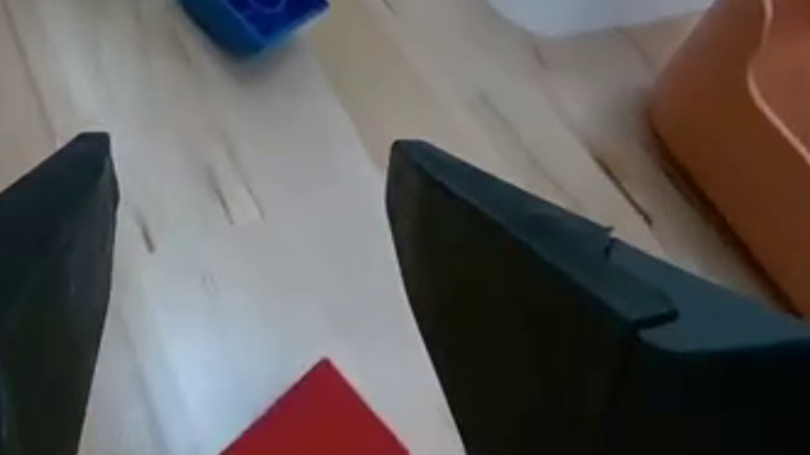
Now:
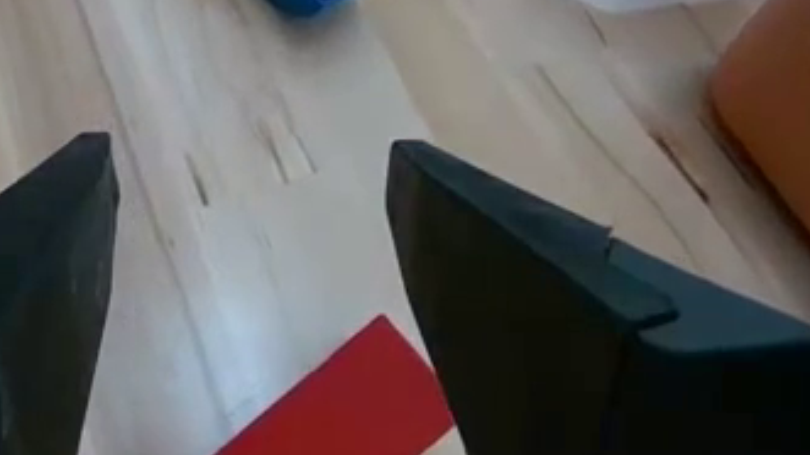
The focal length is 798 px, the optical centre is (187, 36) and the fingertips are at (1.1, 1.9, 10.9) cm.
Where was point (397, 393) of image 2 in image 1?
[344, 432]
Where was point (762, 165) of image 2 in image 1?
[702, 185]
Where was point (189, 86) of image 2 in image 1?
[134, 132]
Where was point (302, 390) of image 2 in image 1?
[252, 434]
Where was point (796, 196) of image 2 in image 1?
[734, 216]
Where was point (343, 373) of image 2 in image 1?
[291, 416]
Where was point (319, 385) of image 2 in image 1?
[269, 428]
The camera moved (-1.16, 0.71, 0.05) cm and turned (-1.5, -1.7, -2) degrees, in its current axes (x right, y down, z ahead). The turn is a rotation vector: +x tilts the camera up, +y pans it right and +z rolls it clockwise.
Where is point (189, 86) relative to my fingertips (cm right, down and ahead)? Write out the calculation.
Match in image 1: (134, 132)
Lens distortion: small
Without the rotation = (134, 132) rotated by (1.5, 1.7, 2) degrees = (155, 109)
Parallax in x = 155 - 189 = -34 px
Pixels from centre = 155 - 187 = -32 px
Depth = (focal length * move right - pixels from centre * move ahead) / parallax = (798 * (-1.16) - (-32) * 0.05) / (-34) = (-925.68 - (-1.6)) / (-34) = -924.08 / (-34) = 27.2 cm
Right of the camera = (x - centre x) * depth / focal length = (189 - 187) * 27.2 / 798 = 0.1 cm
Down from the camera = (y - centre y) * depth / focal length = (86 - 36) * 27.2 / 798 = 1.7 cm
From the fingertips = (right, down, depth) - fingertips = (0.1, 1.7, 27.2) - (1.1, 1.9, 10.9) = (-1.0, -0.2, 16.3) cm
Between the fingers? no
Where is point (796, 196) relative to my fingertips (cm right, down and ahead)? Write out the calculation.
Match in image 1: (734, 216)
Lens distortion: small
Without the rotation = (734, 216) rotated by (1.5, 1.7, 2) degrees = (760, 217)
Parallax in x = 760 - 796 = -36 px
Pixels from centre = 760 - 187 = 573 px
Depth = (focal length * move right - pixels from centre * move ahead) / parallax = (798 * (-1.16) - 573 * 0.05) / (-36) = (-925.68 - 28.65) / (-36) = -954.33 / (-36) = 26.5 cm
Right of the camera ≈ 20.5 cm
Down from the camera ≈ 5.4 cm
From the fingertips = (right, down, depth) - fingertips = (20.5, 5.4, 26.5) - (1.1, 1.9, 10.9) = (19.4, 3.5, 15.6) cm
Between the fingers? no
